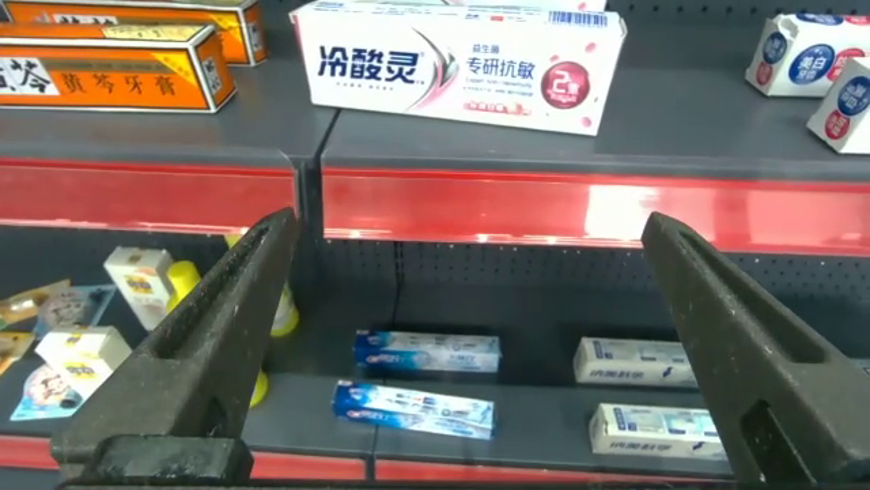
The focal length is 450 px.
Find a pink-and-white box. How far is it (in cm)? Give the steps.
Location: (460, 67)
Opposite edges: (302, 52), (613, 72)
Size in the image = √((613 - 302)² + (72 - 52)²) = 312 px
True size ≈ 18.5 cm
Distance from the camera = focal length × true size / size in the image = 450 × 18.5 / 312 = 26.7 cm
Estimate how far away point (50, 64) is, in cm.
26.9
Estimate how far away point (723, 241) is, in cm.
25.0
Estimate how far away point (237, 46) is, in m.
0.339
